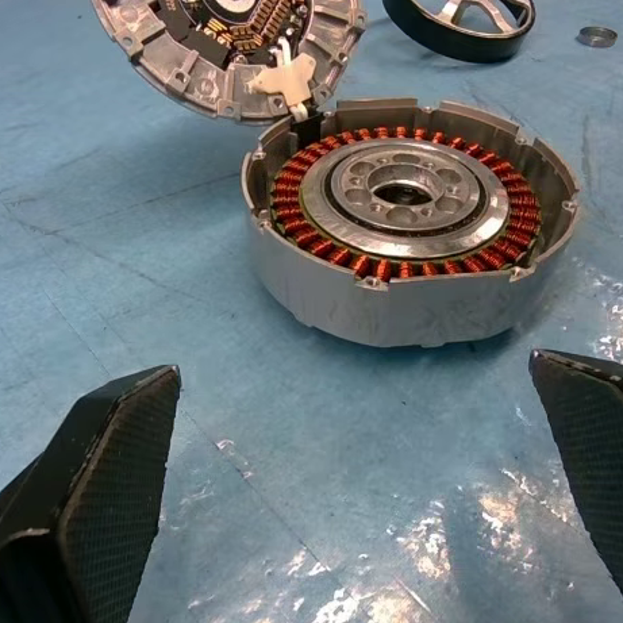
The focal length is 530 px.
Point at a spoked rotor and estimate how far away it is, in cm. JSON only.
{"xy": [458, 4], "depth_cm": 27.6}
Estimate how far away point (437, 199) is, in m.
0.15
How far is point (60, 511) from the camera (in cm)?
6.1
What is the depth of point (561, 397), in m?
0.10
